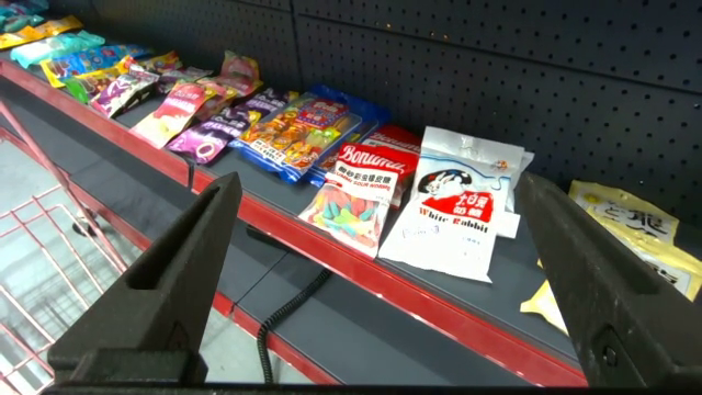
Operator: depth from camera for the point at column 649, row 67
Robot: 42.6 cm
Operator: Could you estimate how far the point at column 665, row 160 is from the camera?
Robot: 47.7 cm
Operator: What distance separates the point at column 82, row 193 from the point at column 262, row 135?
Robot: 90.4 cm
